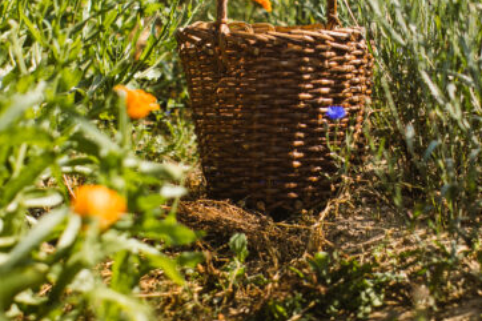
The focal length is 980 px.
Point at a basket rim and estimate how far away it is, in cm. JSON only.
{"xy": [270, 28], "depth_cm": 146.1}
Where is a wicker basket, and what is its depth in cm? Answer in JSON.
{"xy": [273, 96], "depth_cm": 135.2}
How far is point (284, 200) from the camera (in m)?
1.411
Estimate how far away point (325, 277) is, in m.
1.220
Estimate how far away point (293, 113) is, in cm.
136.4
